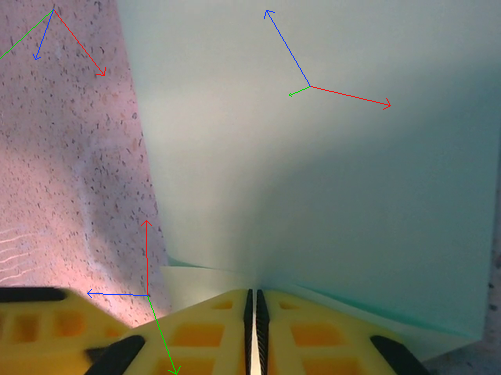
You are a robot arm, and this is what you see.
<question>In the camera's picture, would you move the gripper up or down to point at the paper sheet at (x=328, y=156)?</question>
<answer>up</answer>
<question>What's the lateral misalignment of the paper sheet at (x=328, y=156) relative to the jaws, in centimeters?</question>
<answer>right: 1.7 cm</answer>
